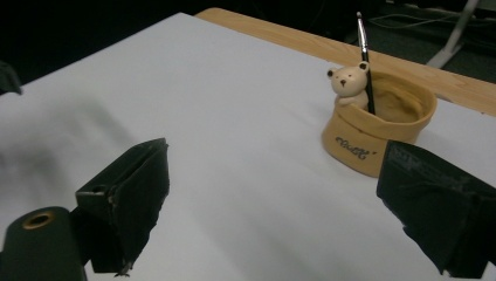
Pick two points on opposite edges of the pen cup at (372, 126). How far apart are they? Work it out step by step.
Actual span ≈ 9.4 cm
Endpoints: (346, 164), (405, 80)
Apparent span = √((405 - 346)² + (164 - 80)²) = 103 px
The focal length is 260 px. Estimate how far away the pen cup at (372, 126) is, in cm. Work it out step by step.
Distance = focal length × actual span / apparent span = 260 × 9.4 / 103 = 23.7 cm
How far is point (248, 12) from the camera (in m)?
1.486
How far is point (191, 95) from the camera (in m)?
0.380
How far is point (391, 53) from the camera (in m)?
1.445
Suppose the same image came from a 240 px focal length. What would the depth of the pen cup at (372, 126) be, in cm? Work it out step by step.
Distance = focal length × actual span / apparent span = 240 × 9.4 / 103 = 21.9 cm
